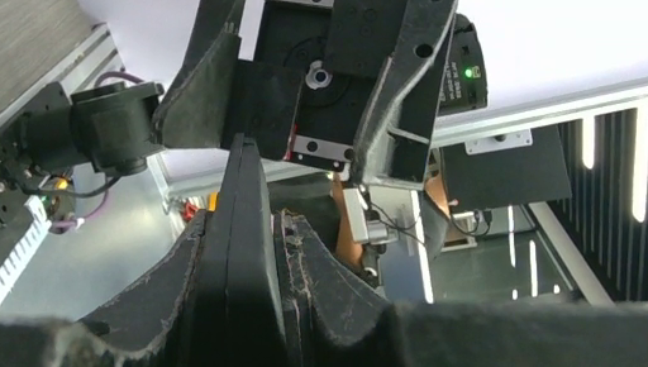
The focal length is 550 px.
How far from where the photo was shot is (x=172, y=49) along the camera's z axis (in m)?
0.797

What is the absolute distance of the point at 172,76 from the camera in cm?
82.5

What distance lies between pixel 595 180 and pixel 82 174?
4.542 meters

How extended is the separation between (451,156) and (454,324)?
1.031 m

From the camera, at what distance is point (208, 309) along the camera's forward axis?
2.99 inches

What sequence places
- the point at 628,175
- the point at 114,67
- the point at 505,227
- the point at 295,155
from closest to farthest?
the point at 295,155 → the point at 114,67 → the point at 628,175 → the point at 505,227

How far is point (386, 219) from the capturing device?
1065 mm

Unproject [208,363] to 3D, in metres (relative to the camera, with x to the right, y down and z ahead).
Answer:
(-0.016, 0.025, 0.076)

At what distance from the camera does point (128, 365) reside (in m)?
0.045

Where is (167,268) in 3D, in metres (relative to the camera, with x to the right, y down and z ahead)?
(-0.028, 0.015, 0.096)

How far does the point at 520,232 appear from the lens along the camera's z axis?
18.274ft

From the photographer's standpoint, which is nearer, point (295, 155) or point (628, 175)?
point (295, 155)

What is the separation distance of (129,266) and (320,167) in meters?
0.524

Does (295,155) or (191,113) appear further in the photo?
(295,155)

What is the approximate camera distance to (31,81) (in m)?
0.566

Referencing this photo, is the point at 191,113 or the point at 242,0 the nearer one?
the point at 191,113

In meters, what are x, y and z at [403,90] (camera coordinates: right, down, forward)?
(0.032, -0.038, 0.228)

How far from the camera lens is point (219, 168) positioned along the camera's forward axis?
927 millimetres

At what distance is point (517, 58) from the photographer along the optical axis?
0.825 metres

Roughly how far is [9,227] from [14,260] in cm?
3.1

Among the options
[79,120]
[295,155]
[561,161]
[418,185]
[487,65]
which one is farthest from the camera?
[561,161]

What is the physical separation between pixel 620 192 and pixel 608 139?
1.275 ft

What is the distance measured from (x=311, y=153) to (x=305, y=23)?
0.238ft
